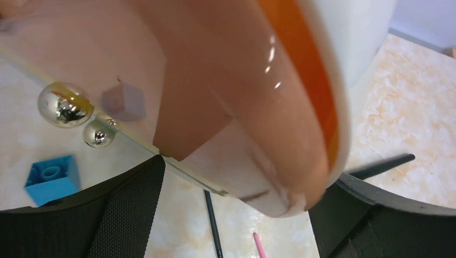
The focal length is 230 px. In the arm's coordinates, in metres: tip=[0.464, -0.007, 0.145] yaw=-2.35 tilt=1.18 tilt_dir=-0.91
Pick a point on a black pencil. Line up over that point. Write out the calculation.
Black pencil: pixel (214, 229)
Spot straight below the gripper: (198, 176)
Error right in the picture ≈ 0.020 m
Error up in the picture ≈ -0.057 m
Picture right, in the arm's axes = (cos(yaw), sin(yaw)) = (cos(-2.35), sin(-2.35)) = (-0.703, -0.711)
Picture up, in the arm's axes = (-sin(yaw), cos(yaw)) = (0.711, -0.703)
Move = error right × picture right + error up × picture up = 0.020 × (-0.703, -0.711) + (-0.057) × (0.711, -0.703) = (-0.055, 0.026) m
New position = tip + move = (0.464, -0.007) + (-0.055, 0.026) = (0.409, 0.019) m
Length of the move = √((-0.055)² + 0.026²) = 0.061 m
Already lined up (within 0.02 m)? 0.061 ≥ 0.02, so no
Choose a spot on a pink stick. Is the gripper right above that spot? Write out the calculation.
Pink stick: pixel (255, 235)
Spot straight below the gripper: (198, 176)
Error right in the picture ≈ 0.069 m
Error up in the picture ≈ -0.064 m
Picture right, in the arm's axes = (cos(yaw), sin(yaw)) = (cos(-2.35), sin(-2.35)) = (-0.703, -0.711)
Picture up, in the arm's axes = (-sin(yaw), cos(yaw)) = (0.711, -0.703)
Move = error right × picture right + error up × picture up = 0.069 × (-0.703, -0.711) + (-0.064) × (0.711, -0.703) = (-0.094, -0.004) m
New position = tip + move = (0.464, -0.007) + (-0.094, -0.004) = (0.370, -0.011) m
Length of the move = √((-0.094)² + (-0.004)²) = 0.094 m
Lined up (within 0.02 m)? 0.094 ≥ 0.02, so no
